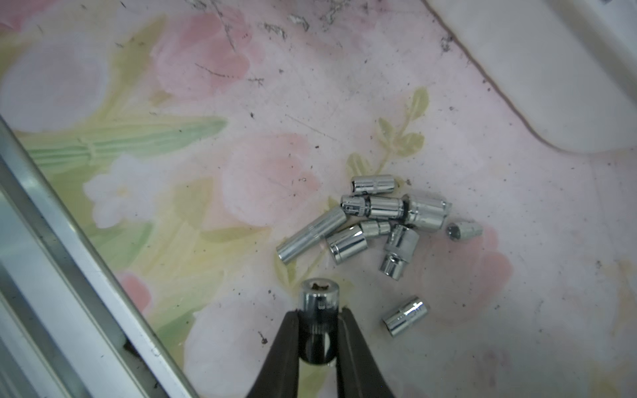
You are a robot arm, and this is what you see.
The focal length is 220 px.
1. Report the longest visible dimension of the stubby socket at (x=401, y=243).
A. 9.4 centimeters B. 5.2 centimeters C. 2.9 centimeters
C
2. From where this photo was taken, how far away is the stubby socket at (x=401, y=243)?
A. 47.0 centimeters B. 87.7 centimeters C. 13.5 centimeters D. 25.2 centimeters
C
3. Measure the width of the stubby socket at (x=401, y=243) from the image.
A. 9.4 centimeters B. 1.6 centimeters C. 5.3 centimeters D. 2.9 centimeters
B
